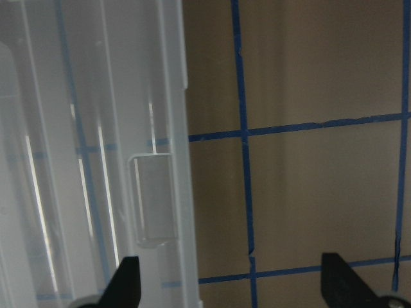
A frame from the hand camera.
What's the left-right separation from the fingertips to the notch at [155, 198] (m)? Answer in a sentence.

Laterally, the notch at [155, 198] lies away from the gripper tips by 0.092 m to the left.

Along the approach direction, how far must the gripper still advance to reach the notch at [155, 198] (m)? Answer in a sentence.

Counting only the direction the gripper points, the notch at [155, 198] is ahead of the jaw tips by 0.295 m.

